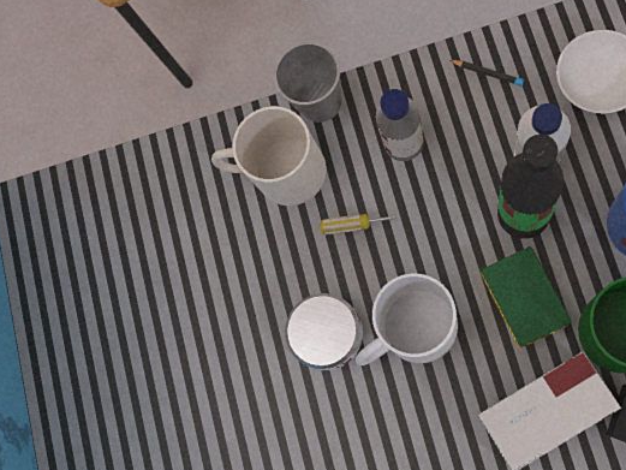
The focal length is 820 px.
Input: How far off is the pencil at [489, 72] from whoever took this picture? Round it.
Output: About 38 inches.
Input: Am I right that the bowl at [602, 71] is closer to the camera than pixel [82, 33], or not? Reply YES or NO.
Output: YES
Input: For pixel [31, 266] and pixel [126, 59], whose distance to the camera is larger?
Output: Pixel [126, 59] is the more distant one.
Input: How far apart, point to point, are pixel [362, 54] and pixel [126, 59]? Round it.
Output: The distance is about 24 inches.
